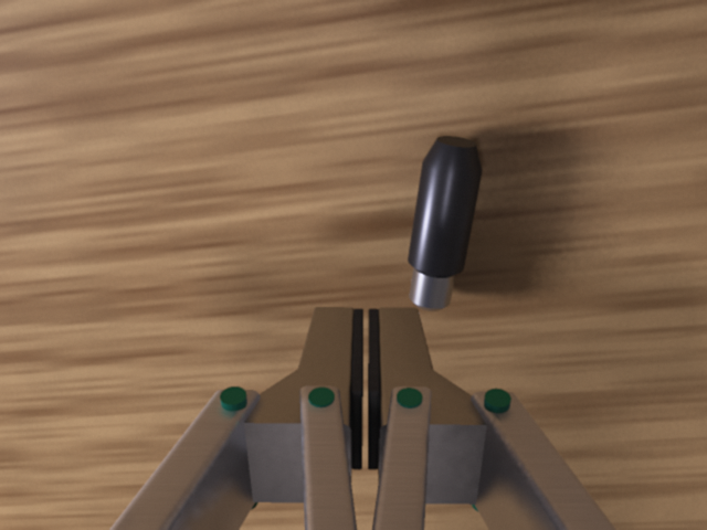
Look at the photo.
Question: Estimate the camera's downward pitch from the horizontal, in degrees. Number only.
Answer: 65

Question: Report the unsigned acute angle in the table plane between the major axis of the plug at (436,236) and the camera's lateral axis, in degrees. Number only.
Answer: 84

